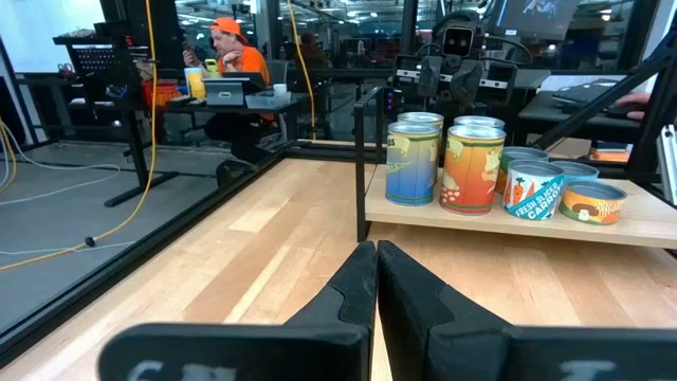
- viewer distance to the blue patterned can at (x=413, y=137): 42.1 centimetres
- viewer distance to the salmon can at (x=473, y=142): 40.4 centimetres
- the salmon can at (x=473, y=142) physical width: 6.4 centimetres
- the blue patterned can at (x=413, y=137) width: 6.2 centimetres
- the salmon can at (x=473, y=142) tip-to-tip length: 11.0 centimetres
